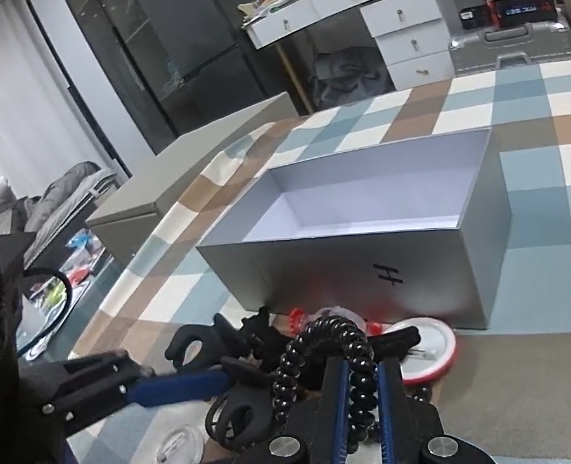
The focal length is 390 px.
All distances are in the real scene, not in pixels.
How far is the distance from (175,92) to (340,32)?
1126mm

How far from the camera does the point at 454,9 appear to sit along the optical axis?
1.516 metres

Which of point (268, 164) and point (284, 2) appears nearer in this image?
point (268, 164)

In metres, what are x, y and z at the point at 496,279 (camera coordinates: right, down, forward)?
(0.109, 0.024, 0.181)

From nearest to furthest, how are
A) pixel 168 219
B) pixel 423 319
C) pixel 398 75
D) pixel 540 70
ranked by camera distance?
pixel 423 319
pixel 540 70
pixel 168 219
pixel 398 75

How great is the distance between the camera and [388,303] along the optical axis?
0.193m

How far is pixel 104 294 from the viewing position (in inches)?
35.70

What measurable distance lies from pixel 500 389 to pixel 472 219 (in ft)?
0.252

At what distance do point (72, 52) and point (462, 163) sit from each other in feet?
10.858

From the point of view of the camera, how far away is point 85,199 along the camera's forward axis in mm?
1665

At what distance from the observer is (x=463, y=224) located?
145 millimetres

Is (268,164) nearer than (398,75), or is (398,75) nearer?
(268,164)

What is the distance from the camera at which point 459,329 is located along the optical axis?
177 mm

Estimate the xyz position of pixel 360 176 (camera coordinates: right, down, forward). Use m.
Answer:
(0.052, -0.039, 0.270)

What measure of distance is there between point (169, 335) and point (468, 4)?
202.5 cm

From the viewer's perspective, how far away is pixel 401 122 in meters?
0.444

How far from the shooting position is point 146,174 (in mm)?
813

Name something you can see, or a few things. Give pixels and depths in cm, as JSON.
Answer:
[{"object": "red-rimmed badge", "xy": [431, 344], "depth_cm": 16.5}]
